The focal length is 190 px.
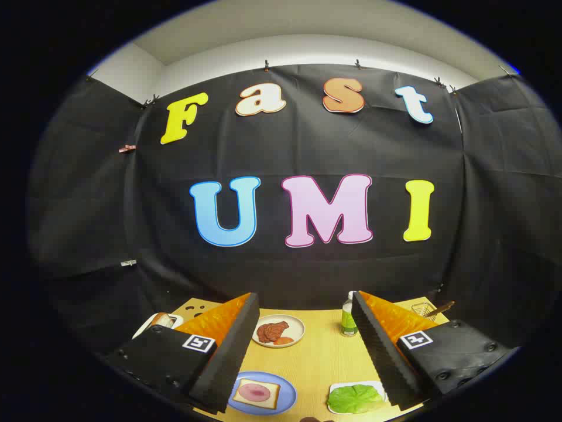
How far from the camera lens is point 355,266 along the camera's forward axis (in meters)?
0.705

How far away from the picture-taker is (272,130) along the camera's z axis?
72.9 centimetres

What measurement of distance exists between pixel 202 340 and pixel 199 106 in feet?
3.431

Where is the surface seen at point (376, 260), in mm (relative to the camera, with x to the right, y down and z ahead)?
(386, 233, 694)

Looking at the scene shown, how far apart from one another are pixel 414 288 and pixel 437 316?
25.8 cm

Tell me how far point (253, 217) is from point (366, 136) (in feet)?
1.957

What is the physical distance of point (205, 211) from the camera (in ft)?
2.580

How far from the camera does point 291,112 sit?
71.5cm

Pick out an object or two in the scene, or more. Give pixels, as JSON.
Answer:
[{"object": "blue plate", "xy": [287, 398]}, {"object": "white tray", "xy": [339, 388]}]

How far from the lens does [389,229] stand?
2.243 ft

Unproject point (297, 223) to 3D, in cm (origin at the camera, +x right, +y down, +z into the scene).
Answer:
(6.3, 5.2, 72.6)

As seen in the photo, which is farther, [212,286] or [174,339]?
[212,286]

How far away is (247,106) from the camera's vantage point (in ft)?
2.419

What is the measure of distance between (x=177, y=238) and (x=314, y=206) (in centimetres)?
65.9

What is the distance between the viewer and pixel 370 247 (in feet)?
2.283

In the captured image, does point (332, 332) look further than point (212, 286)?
No

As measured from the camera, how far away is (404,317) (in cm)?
7.9

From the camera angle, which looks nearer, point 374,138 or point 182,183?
point 374,138
